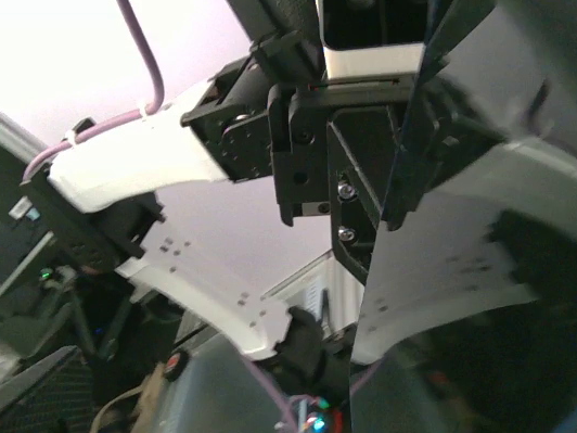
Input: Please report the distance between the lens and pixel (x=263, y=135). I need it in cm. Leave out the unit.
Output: 27.4
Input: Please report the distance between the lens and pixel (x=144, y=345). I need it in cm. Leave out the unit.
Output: 327.6
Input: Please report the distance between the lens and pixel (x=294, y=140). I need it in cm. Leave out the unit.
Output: 17.6
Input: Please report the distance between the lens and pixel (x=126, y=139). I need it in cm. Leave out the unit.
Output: 34.7
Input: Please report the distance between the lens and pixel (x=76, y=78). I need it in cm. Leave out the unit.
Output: 71.6
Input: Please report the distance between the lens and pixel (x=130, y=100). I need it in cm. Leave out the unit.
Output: 73.4
